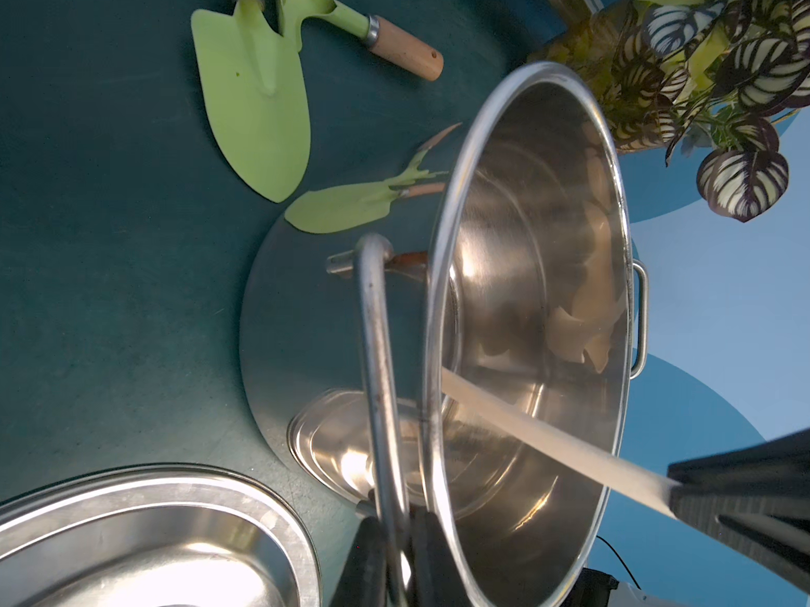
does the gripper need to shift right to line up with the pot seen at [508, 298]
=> yes
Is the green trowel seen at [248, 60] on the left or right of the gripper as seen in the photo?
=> The green trowel seen at [248, 60] lies to the gripper's left.
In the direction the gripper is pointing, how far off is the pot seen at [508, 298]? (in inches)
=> For the fingertips to be even with the pot seen at [508, 298], the arm must advance 8.2 inches.
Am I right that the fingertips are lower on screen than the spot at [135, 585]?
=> No.
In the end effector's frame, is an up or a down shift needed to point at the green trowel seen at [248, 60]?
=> To aim directly at the green trowel seen at [248, 60], the end effector must shift, in its own frame, up.
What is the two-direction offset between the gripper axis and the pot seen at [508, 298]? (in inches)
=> In gripper coordinates, pointing the fingers straight at the pot seen at [508, 298] calls for a shift of 3.5 inches to the right and 1.6 inches down.
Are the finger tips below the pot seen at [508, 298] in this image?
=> Yes.
